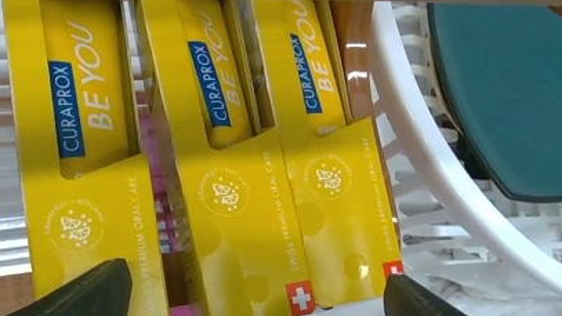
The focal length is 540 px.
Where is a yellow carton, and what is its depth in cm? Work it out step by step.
Location: (87, 195)
Edge pixels: (22, 187), (148, 171)
Size in the image = √((148 - 22)² + (187 - 171)²) = 127 px
Actual size ≈ 3.5 cm
Depth = focal length · actual size / size in the image = 540 · 3.5 / 127 = 14.9 cm
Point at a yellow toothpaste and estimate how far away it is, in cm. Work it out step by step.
Location: (82, 26)
Edge pixels: (51, 88), (121, 80)
Size in the image = √((121 - 51)² + (88 - 80)²) = 70 px
Actual size ≈ 2.1 cm
Depth = focal length · actual size / size in the image = 540 · 2.1 / 70 = 16.2 cm
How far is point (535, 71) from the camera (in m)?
0.379
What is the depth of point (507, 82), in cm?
36.8
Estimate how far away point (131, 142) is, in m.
0.168
